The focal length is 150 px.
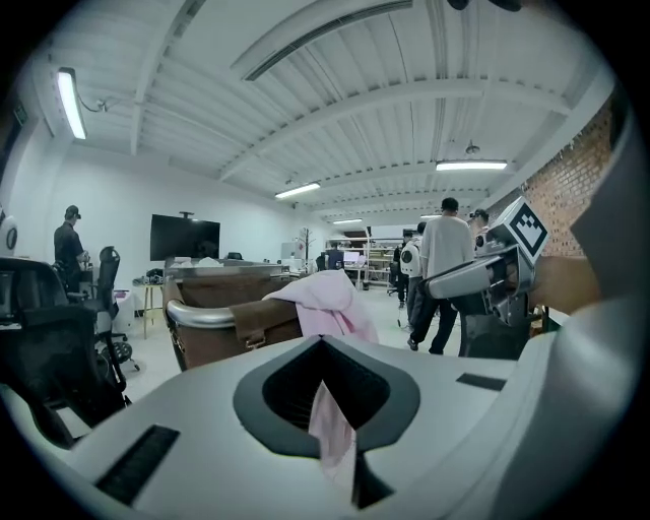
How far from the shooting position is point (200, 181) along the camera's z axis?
248.2 centimetres

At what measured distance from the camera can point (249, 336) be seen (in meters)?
0.173

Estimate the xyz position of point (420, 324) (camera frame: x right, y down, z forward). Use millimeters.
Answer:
(1185, 808, 1548)

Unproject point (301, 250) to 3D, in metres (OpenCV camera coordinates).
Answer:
(-0.545, -0.173, 4.096)

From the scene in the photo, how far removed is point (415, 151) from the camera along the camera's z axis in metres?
2.072

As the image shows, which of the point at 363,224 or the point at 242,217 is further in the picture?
the point at 363,224

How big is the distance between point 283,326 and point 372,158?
10.241 feet

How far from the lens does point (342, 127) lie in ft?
5.771

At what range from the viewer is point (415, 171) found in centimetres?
243.8

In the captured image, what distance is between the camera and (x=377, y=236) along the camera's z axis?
4990 millimetres

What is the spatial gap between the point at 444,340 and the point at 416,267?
3.273ft

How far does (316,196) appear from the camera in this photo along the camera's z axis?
4.430 meters

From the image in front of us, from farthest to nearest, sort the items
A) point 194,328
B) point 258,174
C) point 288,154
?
point 258,174 → point 288,154 → point 194,328

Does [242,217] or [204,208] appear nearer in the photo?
[204,208]

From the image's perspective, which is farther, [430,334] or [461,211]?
[461,211]

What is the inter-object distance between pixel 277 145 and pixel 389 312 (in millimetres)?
3604

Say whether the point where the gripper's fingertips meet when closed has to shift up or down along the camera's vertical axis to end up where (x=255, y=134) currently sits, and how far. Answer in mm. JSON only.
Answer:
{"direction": "up", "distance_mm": 1896}

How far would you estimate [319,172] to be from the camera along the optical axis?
3054mm

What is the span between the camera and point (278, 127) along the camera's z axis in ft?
5.729

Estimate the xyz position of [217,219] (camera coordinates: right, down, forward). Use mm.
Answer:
(-2243, -801, 2915)

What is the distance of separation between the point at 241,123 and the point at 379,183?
123.97 inches

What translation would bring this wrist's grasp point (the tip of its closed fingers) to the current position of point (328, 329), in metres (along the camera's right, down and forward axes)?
(0.005, 0.074, 0.142)

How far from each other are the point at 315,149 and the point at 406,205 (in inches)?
144.68

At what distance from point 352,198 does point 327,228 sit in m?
1.410

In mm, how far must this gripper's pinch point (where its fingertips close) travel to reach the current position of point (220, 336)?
155

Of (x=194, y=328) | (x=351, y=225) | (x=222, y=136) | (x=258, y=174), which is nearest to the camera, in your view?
(x=194, y=328)

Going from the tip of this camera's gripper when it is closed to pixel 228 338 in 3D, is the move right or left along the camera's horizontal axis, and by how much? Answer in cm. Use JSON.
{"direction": "left", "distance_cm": 12.8}
